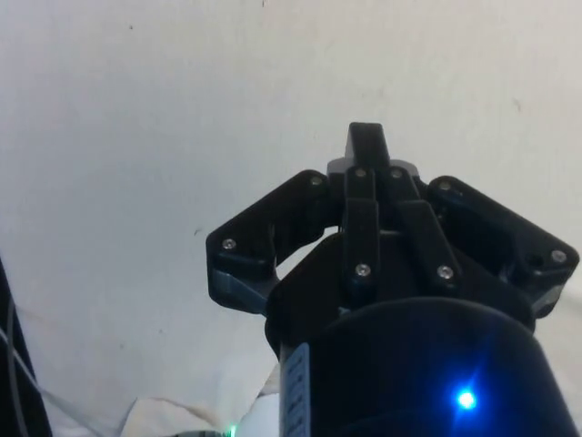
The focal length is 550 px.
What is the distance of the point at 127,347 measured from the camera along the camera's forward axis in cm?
71.7

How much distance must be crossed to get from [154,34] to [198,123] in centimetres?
8.9

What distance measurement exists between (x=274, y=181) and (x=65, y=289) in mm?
289

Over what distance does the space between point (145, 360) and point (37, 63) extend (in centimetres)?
39.8

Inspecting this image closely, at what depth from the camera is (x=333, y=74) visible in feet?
1.664

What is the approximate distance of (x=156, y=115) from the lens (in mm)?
528

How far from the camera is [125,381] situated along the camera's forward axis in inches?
29.79

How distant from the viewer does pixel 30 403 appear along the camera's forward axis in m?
0.779

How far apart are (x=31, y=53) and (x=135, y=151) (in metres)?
0.123

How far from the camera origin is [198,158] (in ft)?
1.826

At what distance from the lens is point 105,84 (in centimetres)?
50.9

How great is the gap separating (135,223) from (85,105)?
0.139 meters

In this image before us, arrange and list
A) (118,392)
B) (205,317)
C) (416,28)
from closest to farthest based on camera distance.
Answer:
(416,28) < (205,317) < (118,392)

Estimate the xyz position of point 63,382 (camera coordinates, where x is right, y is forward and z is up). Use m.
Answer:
(-0.311, 0.756, -0.209)

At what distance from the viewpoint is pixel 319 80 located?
510 millimetres

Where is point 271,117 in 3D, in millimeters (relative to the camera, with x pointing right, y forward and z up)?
(-20, 532, 106)

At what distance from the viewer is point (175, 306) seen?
26.63 inches

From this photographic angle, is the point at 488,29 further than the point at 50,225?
No

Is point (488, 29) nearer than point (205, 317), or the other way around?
point (488, 29)

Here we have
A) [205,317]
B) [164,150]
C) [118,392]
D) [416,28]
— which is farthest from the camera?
[118,392]

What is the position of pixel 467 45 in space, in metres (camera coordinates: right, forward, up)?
(0.155, 0.495, 0.162)

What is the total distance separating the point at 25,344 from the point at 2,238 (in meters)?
0.171

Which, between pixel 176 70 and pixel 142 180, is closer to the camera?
pixel 176 70
